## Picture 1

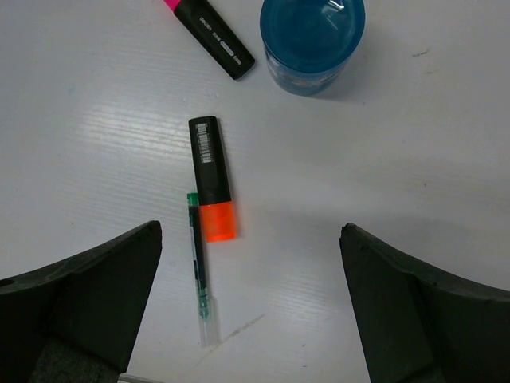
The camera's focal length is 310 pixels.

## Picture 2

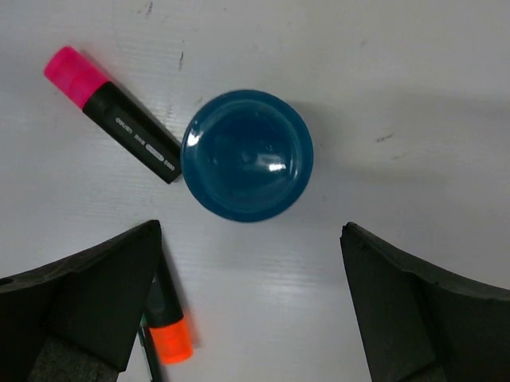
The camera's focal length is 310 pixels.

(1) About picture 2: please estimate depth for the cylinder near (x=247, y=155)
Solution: roughly 14.8 centimeters
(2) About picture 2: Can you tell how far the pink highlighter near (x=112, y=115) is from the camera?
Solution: roughly 19.7 centimeters
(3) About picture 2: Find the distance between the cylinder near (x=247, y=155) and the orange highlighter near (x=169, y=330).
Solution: roughly 15.6 centimeters
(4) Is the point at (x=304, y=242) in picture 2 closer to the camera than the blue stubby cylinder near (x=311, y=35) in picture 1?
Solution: nope
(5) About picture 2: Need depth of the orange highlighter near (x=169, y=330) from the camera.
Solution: roughly 22.7 centimeters
